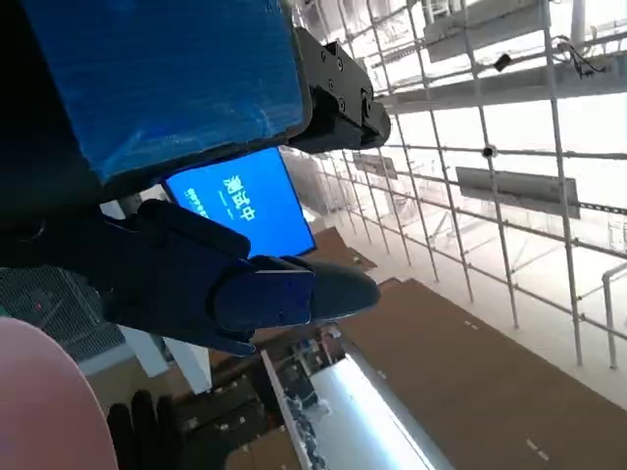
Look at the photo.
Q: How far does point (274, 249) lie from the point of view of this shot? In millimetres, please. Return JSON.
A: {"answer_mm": 1327}
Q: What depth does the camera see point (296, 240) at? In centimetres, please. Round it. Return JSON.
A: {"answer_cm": 136}
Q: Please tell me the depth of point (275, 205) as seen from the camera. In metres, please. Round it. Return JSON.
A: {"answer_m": 1.29}
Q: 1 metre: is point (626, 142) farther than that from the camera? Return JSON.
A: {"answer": true}
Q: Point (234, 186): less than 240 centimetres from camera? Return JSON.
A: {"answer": true}
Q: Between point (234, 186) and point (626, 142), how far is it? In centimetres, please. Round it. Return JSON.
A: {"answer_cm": 207}
